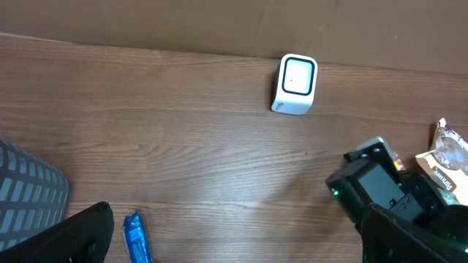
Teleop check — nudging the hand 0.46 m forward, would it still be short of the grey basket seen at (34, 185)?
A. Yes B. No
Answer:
B. No
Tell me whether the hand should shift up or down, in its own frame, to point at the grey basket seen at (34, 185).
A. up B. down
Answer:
B. down
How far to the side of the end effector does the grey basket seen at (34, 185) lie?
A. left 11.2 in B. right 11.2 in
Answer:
A. left 11.2 in
